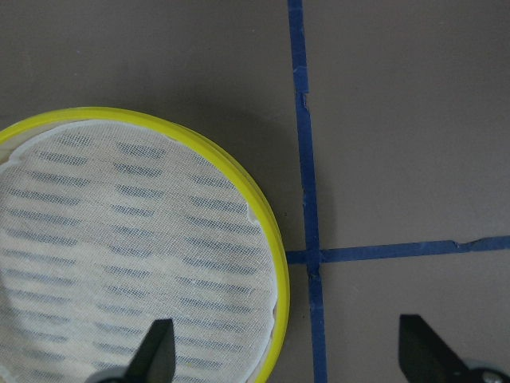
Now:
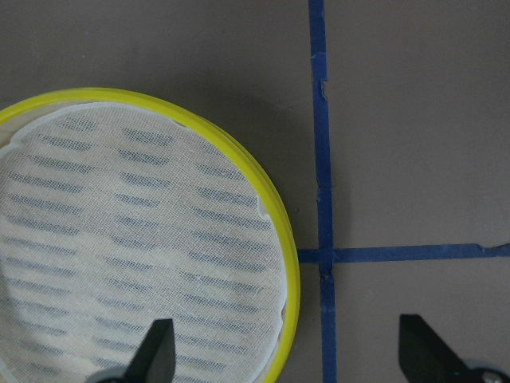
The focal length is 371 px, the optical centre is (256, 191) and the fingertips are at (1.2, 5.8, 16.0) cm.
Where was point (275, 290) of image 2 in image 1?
[266, 291]
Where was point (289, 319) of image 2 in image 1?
[280, 317]
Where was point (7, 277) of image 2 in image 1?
[8, 288]
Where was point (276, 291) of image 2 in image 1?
[268, 292]
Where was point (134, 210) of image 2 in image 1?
[130, 220]
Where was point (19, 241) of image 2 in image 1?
[19, 253]
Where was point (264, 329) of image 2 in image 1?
[257, 327]
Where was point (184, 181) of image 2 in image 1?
[177, 191]
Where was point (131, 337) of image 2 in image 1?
[130, 341]
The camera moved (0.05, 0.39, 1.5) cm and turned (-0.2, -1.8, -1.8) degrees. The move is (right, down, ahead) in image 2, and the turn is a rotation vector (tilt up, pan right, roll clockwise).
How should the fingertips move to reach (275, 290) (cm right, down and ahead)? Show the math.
In image 1: (266, 291)
Lens distortion: small
Without the rotation = (266, 291) rotated by (0.2, 1.8, 1.8) degrees = (275, 290)
Parallax in x = 275 - 275 = 0 px, too small to triangulate
Depth by eye ≈ 23.0 cm
Right of the camera = (x - centre x) · depth / focal length = (275 - 256) · 23.0 / 371 = 1.2 cm
Down from the camera = (y - centre y) · depth / focal length = (290 - 191) · 23.0 / 371 = 6.1 cm
From the fingertips = (right, down, depth) - fingertips = (1.2, 6.1, 23.0) - (1.2, 5.8, 16.0) = (0.0, 0.3, 7.0) cm
Between the fingers? no
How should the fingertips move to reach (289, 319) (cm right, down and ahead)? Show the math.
In image 1: (280, 317)
Lens distortion: small
Without the rotation = (280, 317) rotated by (0.2, 1.8, 1.8) degrees = (288, 317)
Parallax in y = 317 - 319 = -2 px, too small to triangulate
Depth by eye ≈ 20.2 cm
Right of the camera = (x - centre x) · depth / focal length = (289 - 256) · 20.2 / 371 = 1.8 cm
Down from the camera = (y - centre y) · depth / focal length = (319 - 191) · 20.2 / 371 = 7.0 cm
From the fingertips = (right, down, depth) - fingertips = (1.8, 7.0, 20.2) - (1.2, 5.8, 16.0) = (0.6, 1.2, 4.2) cm
Between the fingers? no
